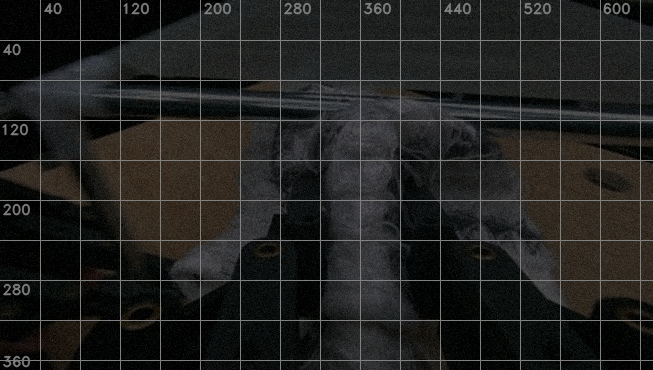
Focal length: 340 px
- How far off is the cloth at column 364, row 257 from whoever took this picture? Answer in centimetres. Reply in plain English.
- Depth: 8.1 cm.
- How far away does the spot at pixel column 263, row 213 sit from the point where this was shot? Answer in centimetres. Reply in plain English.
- Depth: 10.6 cm.
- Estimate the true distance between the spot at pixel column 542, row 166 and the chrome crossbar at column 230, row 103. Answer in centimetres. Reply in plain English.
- That's roughly 45.2 cm.
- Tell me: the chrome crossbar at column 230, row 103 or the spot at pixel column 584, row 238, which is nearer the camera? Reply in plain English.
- The chrome crossbar at column 230, row 103 is in front.
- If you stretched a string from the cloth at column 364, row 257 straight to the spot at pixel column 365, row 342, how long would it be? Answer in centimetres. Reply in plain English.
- I'd say 1.8 cm.
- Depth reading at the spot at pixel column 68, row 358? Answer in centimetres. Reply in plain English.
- 23.1 cm or so.
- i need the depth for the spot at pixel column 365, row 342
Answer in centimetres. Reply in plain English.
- About 7.3 cm.
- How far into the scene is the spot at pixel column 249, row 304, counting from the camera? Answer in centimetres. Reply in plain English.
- I'd say 5.7 cm.
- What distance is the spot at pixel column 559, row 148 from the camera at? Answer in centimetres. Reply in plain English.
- Estimated at 47.3 cm.
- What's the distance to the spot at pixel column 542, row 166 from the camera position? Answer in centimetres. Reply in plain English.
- 43.7 cm.
